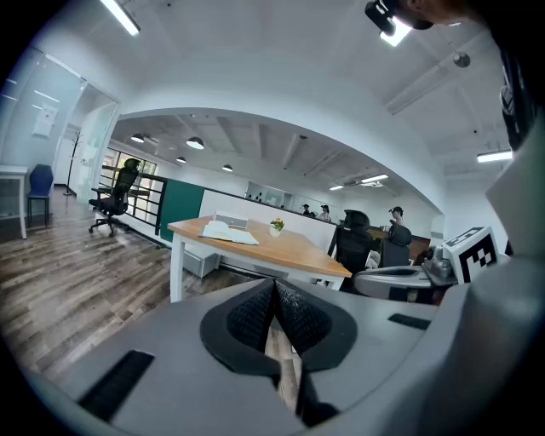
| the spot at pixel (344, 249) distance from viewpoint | 47.7 in |
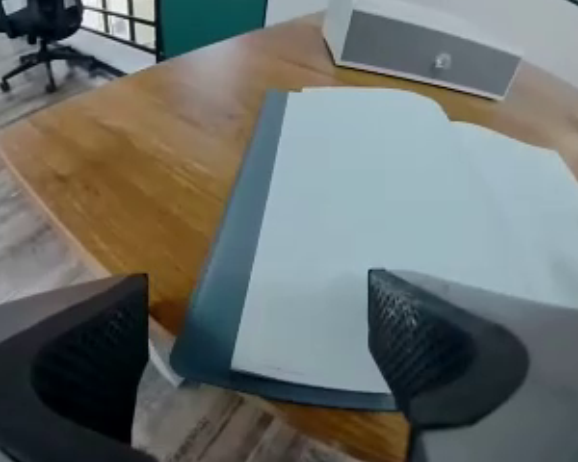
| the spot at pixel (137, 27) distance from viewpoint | 54.8 in |
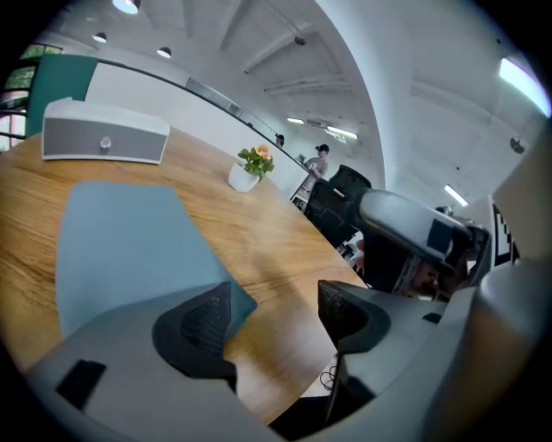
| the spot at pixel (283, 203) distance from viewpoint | 24.7 in |
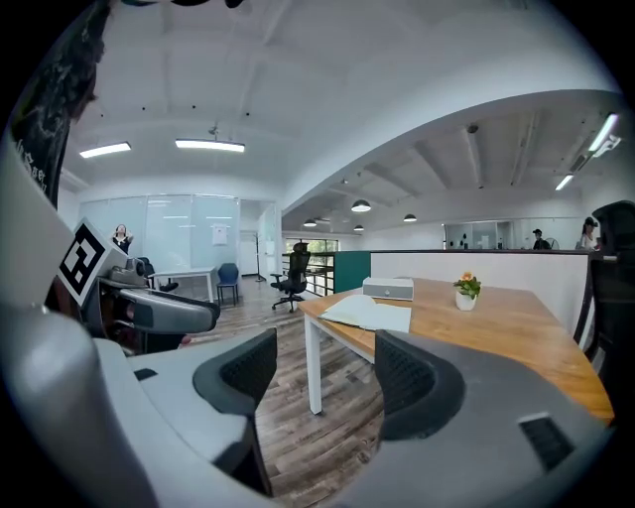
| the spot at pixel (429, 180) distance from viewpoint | 161.5 in |
